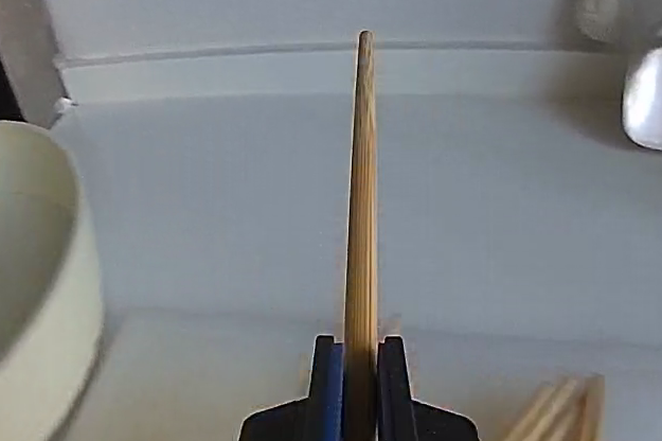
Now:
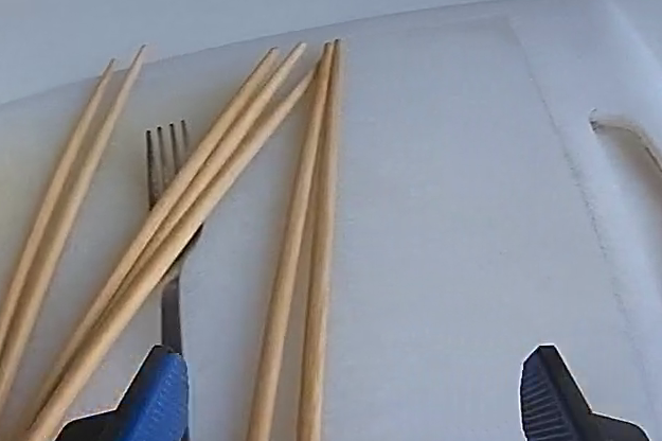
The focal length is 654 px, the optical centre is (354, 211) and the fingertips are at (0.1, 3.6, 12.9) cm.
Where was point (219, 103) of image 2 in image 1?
[489, 433]
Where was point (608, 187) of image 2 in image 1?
out of view
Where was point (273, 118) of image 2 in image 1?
out of view
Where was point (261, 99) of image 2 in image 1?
[528, 439]
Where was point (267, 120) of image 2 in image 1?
out of view
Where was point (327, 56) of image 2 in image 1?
[590, 397]
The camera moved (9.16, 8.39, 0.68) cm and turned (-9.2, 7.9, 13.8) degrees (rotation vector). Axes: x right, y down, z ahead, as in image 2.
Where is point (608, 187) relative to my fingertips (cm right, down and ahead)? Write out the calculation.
Same point in image 1: out of view, so can't triangulate
Estimated depth: about 23.4 cm
Right of the camera: about 9.6 cm
Down from the camera: about -0.9 cm
From the fingertips = (right, down, depth) - fingertips = (9.6, -0.9, 23.4) - (0.1, 3.6, 12.9) = (9.5, -4.5, 10.5) cm
Between the fingers? no
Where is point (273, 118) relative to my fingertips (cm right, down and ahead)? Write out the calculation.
Same point in image 1: out of view, so can't triangulate
Estimated depth: about 27.0 cm
Right of the camera = (x - centre x) * depth / focal length = (273 - 354) * 27.0 / 654 = -3.3 cm
Down from the camera = (y - centre y) * depth / focal length = (118 - 211) * 27.0 / 654 = -3.8 cm
From the fingertips = (right, down, depth) - fingertips = (-3.3, -3.8, 27.0) - (0.1, 3.6, 12.9) = (-3.4, -7.4, 14.1) cm
Between the fingers? no
